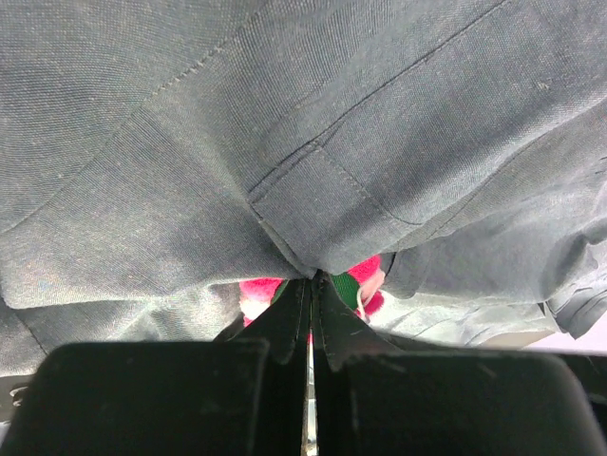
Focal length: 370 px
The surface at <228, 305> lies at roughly 0.167 m from the camera.
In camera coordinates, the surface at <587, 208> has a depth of 0.235 m.
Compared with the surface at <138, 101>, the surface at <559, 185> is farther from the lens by 0.106 m.
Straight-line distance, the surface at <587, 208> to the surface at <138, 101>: 0.267 m.
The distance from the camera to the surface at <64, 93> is 0.080 m.
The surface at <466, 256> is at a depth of 0.239 m.
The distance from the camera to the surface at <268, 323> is 0.089 m.
